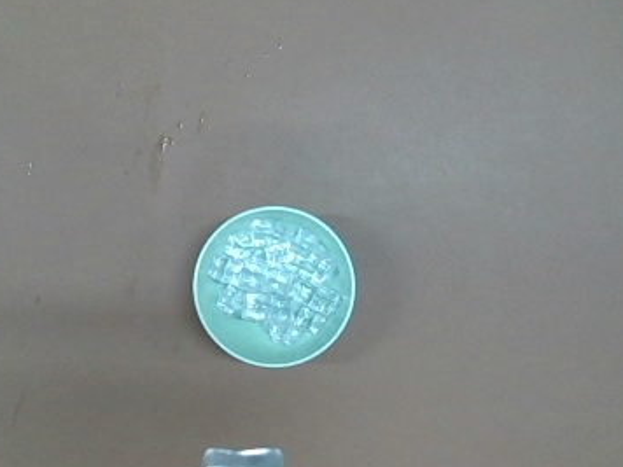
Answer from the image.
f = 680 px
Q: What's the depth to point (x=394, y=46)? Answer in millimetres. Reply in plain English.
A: Point (x=394, y=46) lies at roughly 610mm from the camera.
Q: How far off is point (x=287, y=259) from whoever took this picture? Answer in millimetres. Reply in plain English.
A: Relative to the camera, point (x=287, y=259) sits at a depth of 590mm.
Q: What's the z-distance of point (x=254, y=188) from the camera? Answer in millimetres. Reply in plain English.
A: The camera depth at point (x=254, y=188) is 612mm.
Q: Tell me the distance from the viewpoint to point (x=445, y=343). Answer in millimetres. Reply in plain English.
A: From the lens, point (x=445, y=343) is about 618mm away.
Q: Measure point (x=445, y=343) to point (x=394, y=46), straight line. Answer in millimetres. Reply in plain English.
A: The estimated distance from point (x=394, y=46) to point (x=445, y=343) is 271mm.
